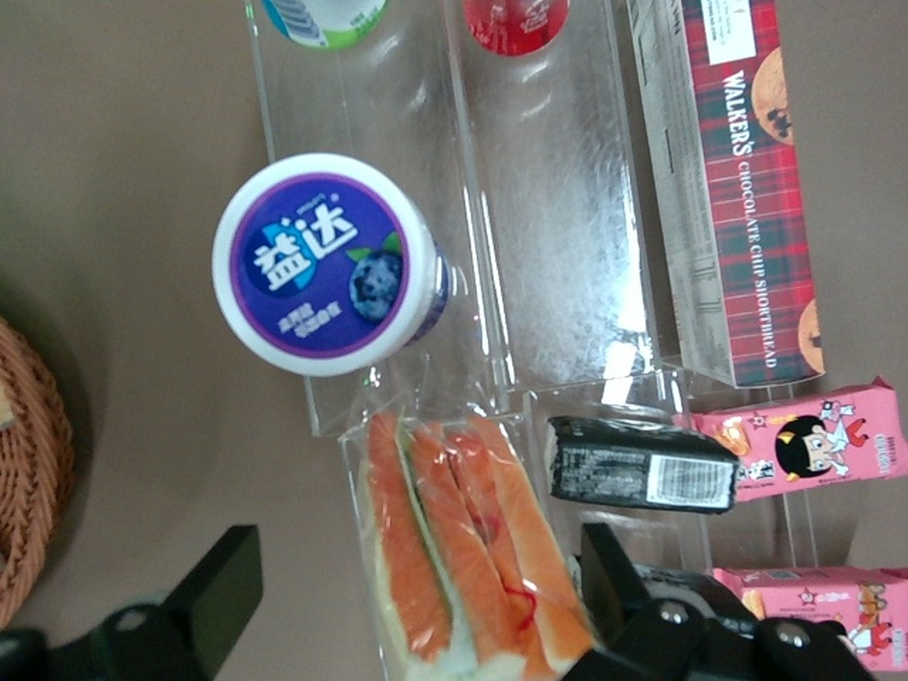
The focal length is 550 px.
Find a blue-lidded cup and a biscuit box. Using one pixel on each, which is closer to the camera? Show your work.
Blue-lidded cup: pixel (324, 264), depth ≈ 13.1 cm
Biscuit box: pixel (725, 170), depth ≈ 24.3 cm
Compare the depths: 13.1 < 24.3
Closer: blue-lidded cup
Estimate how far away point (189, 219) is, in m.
0.371
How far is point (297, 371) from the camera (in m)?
0.134
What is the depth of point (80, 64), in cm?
37.0
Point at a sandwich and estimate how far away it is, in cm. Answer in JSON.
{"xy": [468, 548], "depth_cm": 14.2}
